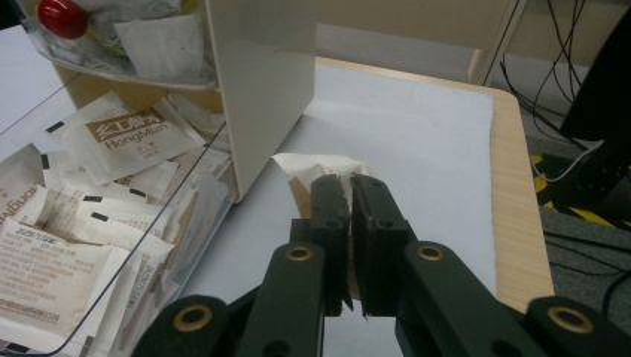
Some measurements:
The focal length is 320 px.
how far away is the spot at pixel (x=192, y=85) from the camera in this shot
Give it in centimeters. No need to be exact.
About 16cm.

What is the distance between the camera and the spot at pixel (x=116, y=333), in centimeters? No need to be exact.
About 14cm.

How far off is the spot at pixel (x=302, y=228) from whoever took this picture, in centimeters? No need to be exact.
About 9cm.

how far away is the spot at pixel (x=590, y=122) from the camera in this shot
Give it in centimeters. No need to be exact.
About 126cm.

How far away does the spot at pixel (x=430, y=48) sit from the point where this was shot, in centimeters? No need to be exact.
About 180cm.

